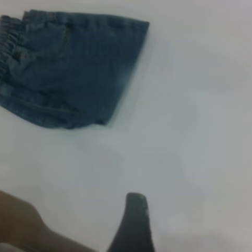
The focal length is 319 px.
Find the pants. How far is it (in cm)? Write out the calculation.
Position in the image: (71, 63)
Edge pixels: (54, 127), (61, 12)
Size in the image = sqrt((61 - 54)**2 + (127 - 12)**2) = 115 px
True size ~ 21.8 cm
Depth = focal length * true size / size in the image = 319 * 21.8 / 115 = 60.5 cm
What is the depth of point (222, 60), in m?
0.54
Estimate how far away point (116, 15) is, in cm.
58.1
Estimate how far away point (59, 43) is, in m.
0.59
